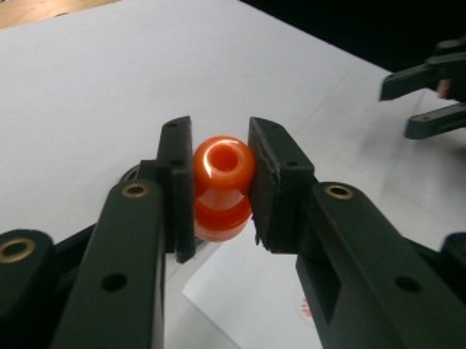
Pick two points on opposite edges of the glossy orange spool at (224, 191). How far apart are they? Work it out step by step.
True span ~ 3.6 cm
Edges: (224, 137), (224, 239)
Span in the image = 239 - 137 = 102 px
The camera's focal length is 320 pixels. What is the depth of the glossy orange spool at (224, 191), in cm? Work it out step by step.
Depth = focal length * true span / span in the image = 320 * 3.6 / 102 = 11.3 cm
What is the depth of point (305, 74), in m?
0.386
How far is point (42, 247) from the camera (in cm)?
5.9
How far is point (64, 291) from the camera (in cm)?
6.3
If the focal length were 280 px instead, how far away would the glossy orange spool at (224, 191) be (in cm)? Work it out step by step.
Depth = focal length * true span / span in the image = 280 * 3.6 / 102 = 9.9 cm
